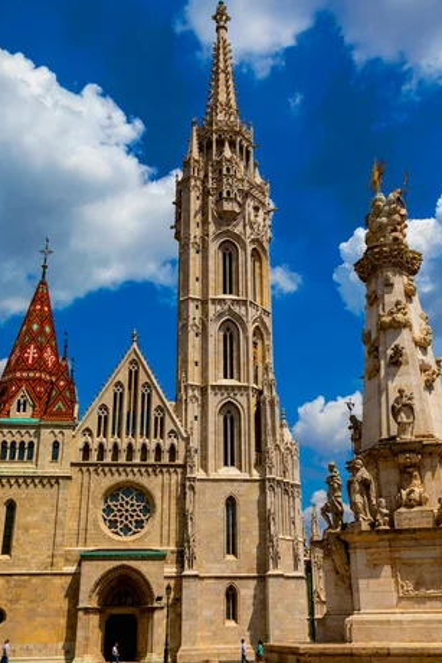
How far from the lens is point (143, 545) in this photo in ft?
126

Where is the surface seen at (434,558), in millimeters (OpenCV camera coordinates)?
(4635, 4932, 14444)

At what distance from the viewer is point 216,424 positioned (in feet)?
140

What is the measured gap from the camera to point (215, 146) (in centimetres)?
5195

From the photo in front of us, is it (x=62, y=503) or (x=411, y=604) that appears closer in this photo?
(x=411, y=604)

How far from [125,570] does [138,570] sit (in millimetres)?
710

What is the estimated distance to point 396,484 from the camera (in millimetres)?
15897

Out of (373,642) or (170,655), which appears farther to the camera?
(170,655)

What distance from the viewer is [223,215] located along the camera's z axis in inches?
1906

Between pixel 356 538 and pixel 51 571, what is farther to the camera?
pixel 51 571

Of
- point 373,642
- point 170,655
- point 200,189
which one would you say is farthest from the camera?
point 200,189

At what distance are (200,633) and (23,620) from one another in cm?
961

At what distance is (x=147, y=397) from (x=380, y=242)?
25938 millimetres

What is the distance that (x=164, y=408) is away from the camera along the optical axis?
4194 cm

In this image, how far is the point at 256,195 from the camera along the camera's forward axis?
51.1 metres

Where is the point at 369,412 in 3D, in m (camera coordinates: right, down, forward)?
(3.93, 2.15, 17.59)

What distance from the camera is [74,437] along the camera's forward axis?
40293 millimetres

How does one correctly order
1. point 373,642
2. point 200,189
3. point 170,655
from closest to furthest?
point 373,642 → point 170,655 → point 200,189

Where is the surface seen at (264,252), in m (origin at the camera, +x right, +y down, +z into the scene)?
(3.23, -5.86, 49.63)

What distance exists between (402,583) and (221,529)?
2613 cm

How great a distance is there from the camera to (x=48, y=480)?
3891 centimetres

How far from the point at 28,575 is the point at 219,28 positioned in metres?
47.7

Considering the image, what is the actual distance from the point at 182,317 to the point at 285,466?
12.2 metres
